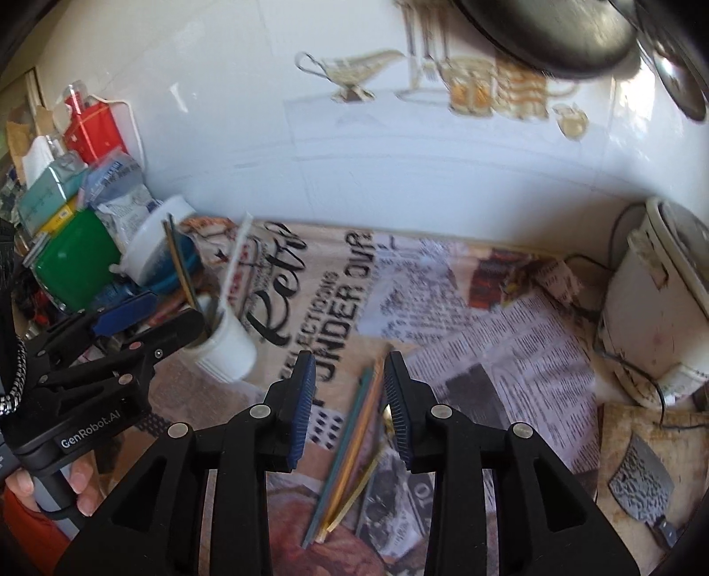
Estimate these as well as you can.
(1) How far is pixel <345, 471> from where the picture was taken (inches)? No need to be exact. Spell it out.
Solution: ten inches
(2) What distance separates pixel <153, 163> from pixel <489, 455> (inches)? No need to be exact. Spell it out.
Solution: twenty-six inches
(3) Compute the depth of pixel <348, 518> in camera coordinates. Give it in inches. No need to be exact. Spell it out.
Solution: eight inches
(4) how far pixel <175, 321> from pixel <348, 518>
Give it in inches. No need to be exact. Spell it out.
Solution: ten inches
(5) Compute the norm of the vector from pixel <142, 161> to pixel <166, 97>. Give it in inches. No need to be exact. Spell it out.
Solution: seven inches
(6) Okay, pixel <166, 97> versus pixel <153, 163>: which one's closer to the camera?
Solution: pixel <166, 97>
